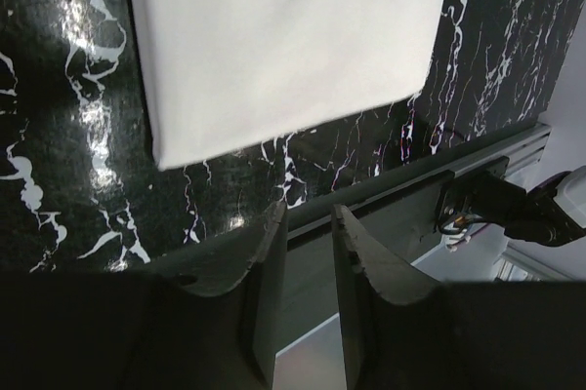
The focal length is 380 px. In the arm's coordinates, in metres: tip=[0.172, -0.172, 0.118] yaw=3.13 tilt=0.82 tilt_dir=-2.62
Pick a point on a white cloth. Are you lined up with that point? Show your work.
White cloth: at (278, 28)
Where the gripper would land if lowered vertically: (191, 131)
Error right in the picture: about 0.062 m
Error up in the picture: about 0.050 m
Picture right, in the arm's axes = (cos(yaw), sin(yaw)) = (cos(3.13), sin(3.13)) = (-1.000, 0.012)
Picture up, in the arm's axes = (-sin(yaw), cos(yaw)) = (-0.012, -1.000)
Move = error right * picture right + error up * picture up = 0.062 * (-1.000, 0.012) + 0.050 * (-0.012, -1.000) = (-0.063, -0.049) m
Target = tip + move = (0.172, -0.172) + (-0.063, -0.049) = (0.109, -0.221) m
Length of the move = sqrt((-0.063)^2 + (-0.049)^2) = 0.080 m
Lined up (within 0.02 m)? 0.080 >= 0.02, so no
